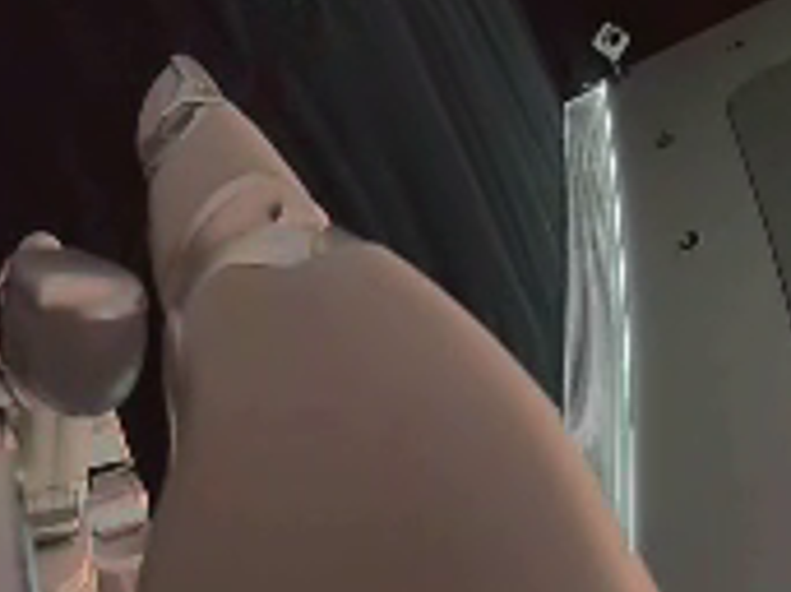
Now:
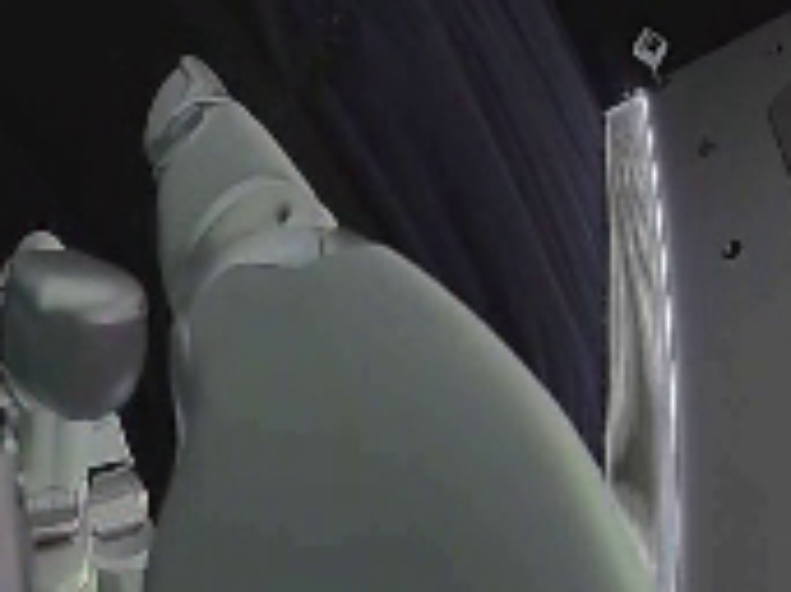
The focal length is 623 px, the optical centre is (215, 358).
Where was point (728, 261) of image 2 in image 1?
[685, 251]
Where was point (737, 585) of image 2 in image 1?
[692, 570]
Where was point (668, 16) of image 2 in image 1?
[629, 9]
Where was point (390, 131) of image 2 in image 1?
[347, 116]
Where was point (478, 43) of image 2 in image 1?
[439, 32]
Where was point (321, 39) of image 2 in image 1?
[278, 22]
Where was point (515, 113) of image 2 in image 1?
[475, 102]
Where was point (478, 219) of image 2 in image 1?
[435, 206]
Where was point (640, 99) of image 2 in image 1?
[600, 90]
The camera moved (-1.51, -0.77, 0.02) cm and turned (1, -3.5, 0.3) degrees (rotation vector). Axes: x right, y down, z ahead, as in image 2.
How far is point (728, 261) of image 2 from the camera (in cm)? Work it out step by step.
Same point in image 1: (685, 251)
Lens distortion: too large to triangulate
Depth by eye ≈ 183.2 cm
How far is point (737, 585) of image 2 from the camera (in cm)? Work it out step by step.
Same point in image 1: (692, 570)
Lens distortion: too large to triangulate
Depth by eye ≈ 126.7 cm
